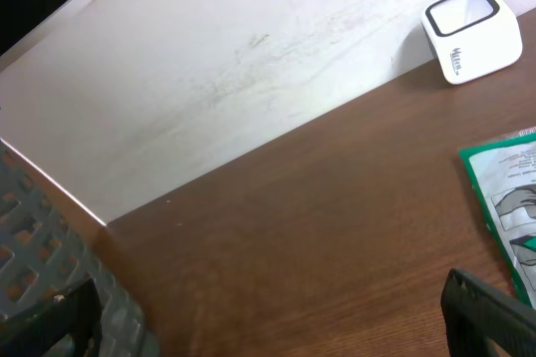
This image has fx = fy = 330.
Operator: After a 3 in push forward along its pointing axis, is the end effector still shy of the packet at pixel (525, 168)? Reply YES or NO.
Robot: YES
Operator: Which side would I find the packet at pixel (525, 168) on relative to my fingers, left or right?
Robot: right
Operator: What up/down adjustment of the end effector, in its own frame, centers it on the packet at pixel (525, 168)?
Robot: down by 1.4 in
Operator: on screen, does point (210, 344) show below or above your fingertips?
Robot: below
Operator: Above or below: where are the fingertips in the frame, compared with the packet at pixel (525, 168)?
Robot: below
